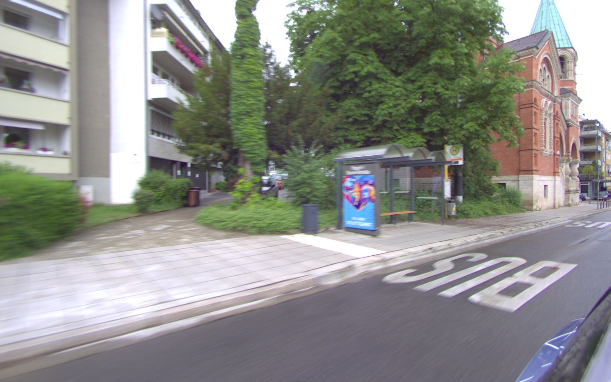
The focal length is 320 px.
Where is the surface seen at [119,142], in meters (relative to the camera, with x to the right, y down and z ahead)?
(-10.69, -2.52, 18.57)

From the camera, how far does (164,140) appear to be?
68.1ft

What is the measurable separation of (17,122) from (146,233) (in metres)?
11.4

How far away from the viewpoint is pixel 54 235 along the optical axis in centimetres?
769

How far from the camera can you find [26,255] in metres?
6.43

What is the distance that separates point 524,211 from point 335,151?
14.9 meters

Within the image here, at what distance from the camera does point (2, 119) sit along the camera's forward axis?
14.3m

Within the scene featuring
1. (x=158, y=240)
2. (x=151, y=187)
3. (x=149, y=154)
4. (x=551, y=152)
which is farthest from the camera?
(x=551, y=152)

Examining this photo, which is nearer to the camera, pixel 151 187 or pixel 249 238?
pixel 249 238

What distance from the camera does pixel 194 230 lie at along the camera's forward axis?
9.37m

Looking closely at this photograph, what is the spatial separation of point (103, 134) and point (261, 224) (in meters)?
14.2

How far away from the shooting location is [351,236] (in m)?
9.00

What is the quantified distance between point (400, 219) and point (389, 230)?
9.40ft

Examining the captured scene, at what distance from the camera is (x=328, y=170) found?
13482 mm

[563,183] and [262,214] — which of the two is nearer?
[262,214]

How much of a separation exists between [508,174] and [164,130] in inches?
979

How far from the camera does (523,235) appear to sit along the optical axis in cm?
1144

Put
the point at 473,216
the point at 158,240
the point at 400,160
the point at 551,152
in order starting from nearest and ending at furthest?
the point at 158,240 → the point at 400,160 → the point at 473,216 → the point at 551,152

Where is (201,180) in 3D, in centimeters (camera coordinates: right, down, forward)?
(-871, -58, 2759)

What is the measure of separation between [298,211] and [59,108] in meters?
14.0

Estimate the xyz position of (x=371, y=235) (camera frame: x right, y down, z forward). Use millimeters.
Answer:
(2064, 1357, 9356)

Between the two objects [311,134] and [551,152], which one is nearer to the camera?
[311,134]

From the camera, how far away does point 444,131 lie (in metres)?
15.9
